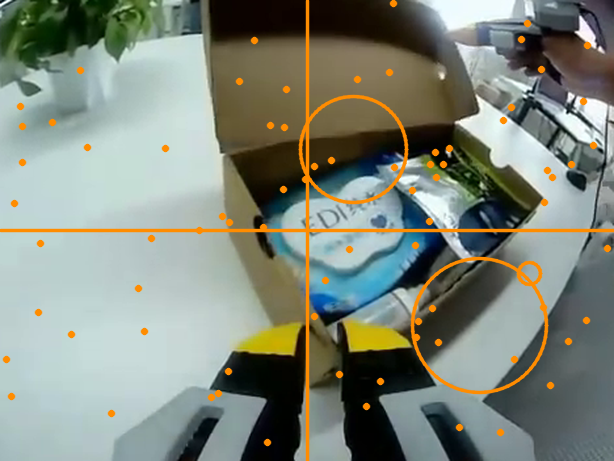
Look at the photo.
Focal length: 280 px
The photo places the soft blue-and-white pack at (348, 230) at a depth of 22.5 cm.
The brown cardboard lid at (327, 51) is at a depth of 21.6 cm.
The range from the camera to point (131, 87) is 44.0 cm.
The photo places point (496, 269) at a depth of 27.0 cm.
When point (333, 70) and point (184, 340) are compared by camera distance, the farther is point (333, 70).
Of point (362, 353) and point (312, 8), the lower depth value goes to point (362, 353).
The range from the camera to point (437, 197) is 22.5 cm.
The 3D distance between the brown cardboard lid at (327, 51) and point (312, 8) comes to 4.8 cm.
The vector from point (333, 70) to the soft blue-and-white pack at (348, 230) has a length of 14.5 cm.
